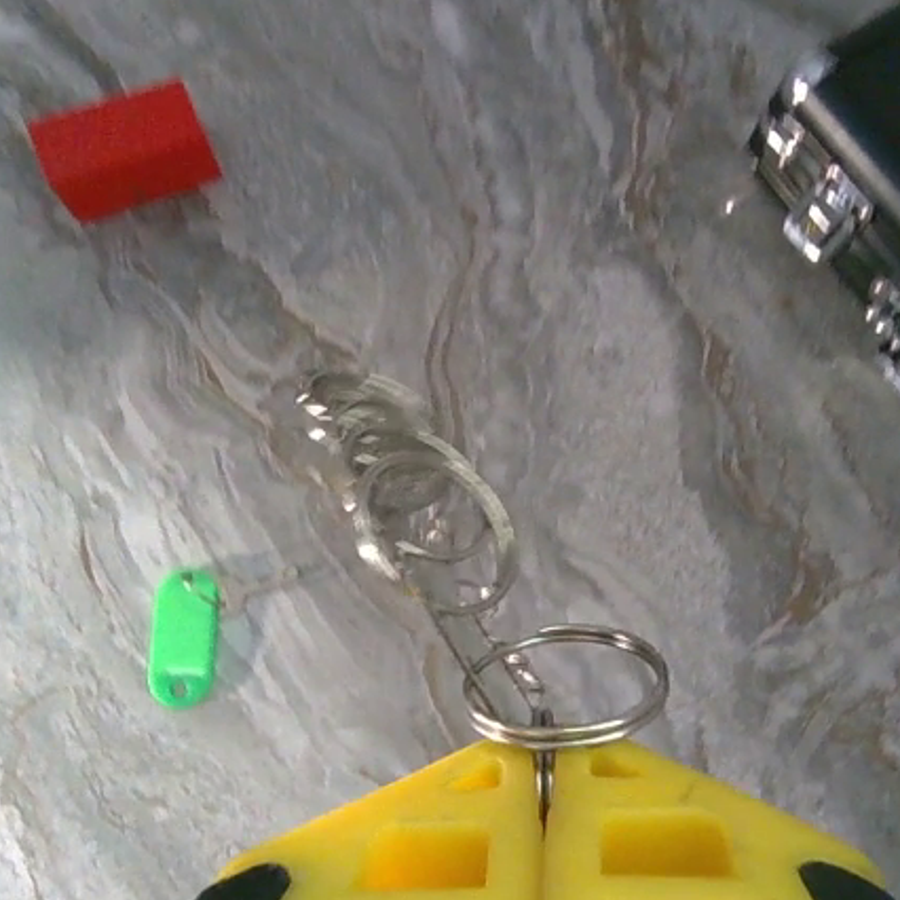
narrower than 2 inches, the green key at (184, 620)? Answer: yes
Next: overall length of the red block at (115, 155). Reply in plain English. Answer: It measures roughly 2.4 inches.
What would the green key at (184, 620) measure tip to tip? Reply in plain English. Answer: About 1.9 inches, I think.
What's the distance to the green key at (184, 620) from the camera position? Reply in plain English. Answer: Estimated at 11.6 inches.
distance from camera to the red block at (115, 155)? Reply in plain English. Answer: The camera is 12.1 inches from the red block at (115, 155).
